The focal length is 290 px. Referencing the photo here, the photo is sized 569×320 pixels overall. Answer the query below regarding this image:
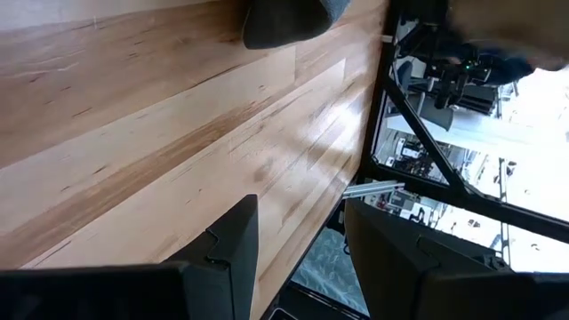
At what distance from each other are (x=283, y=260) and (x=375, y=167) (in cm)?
37.9

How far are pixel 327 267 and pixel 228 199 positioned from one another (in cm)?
238.2

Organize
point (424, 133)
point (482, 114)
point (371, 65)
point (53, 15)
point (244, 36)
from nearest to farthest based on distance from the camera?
1. point (53, 15)
2. point (244, 36)
3. point (371, 65)
4. point (424, 133)
5. point (482, 114)

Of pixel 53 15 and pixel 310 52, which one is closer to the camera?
pixel 53 15

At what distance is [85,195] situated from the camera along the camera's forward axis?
5.35 inches

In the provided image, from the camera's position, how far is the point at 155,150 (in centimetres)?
16.4

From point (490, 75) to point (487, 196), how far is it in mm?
1364

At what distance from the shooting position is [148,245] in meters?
0.18

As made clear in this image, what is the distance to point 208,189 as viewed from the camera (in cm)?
21.8

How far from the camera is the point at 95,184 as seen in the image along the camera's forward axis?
0.455ft

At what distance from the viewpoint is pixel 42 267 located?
0.435ft

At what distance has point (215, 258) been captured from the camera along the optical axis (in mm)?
61

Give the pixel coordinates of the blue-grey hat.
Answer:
[284, 18]

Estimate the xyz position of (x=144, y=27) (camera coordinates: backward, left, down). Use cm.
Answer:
(-13.6, 6.8, -6.5)

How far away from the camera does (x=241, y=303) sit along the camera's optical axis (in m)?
0.07

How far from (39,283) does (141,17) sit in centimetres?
13.5

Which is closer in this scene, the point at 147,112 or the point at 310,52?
the point at 147,112

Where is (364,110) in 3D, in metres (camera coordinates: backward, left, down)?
(-0.579, -0.156, -0.105)
